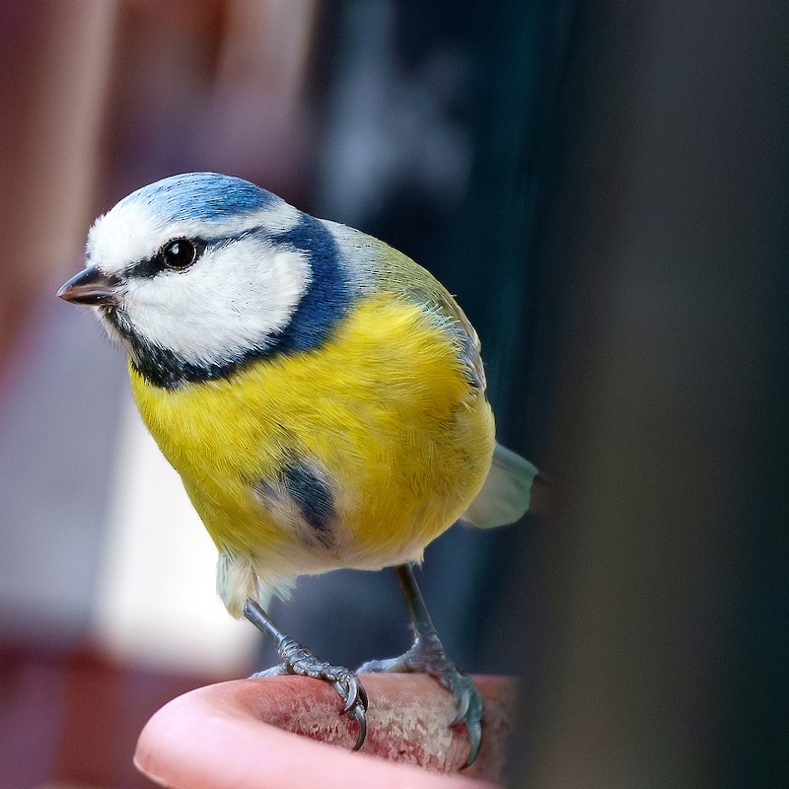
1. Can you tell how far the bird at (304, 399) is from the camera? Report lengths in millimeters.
181 millimeters
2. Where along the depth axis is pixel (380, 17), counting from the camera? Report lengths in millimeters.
244 millimeters
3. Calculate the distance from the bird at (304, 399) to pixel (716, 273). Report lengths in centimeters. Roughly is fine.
7 centimeters
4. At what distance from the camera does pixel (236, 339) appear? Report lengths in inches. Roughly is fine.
7 inches
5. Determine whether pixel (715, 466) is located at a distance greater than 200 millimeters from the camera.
no
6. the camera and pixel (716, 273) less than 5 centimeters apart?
no
